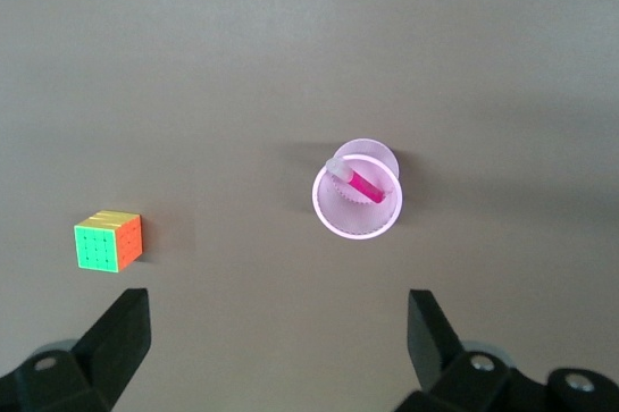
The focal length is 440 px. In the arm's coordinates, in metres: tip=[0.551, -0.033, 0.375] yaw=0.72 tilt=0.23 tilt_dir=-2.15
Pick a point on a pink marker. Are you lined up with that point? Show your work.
Pink marker: pixel (337, 166)
Spot straight below the gripper: (367, 156)
Error right in the image ≈ -0.020 m
Error up in the image ≈ 0.007 m, after correcting for the viewing angle (in raw pixels, the point is below the landing spot)
Image right, in the arm's axes = (cos(yaw), sin(yaw)) = (cos(0.72), sin(0.72)) = (0.752, 0.659)
Image up, in the arm's axes = (-sin(yaw), cos(yaw)) = (-0.659, 0.752)
Move = error right × image right + error up × image up = -0.020 × (0.752, 0.659) + 0.007 × (-0.659, 0.752) = (-0.020, -0.008) m
Target = tip + move = (0.551, -0.033) + (-0.020, -0.008) = (0.531, -0.041) m
Length of the move = √((-0.020)² + (-0.008)²) = 0.022 m
Lined up (within 0.02 m)? 0.022 ≥ 0.02, so no
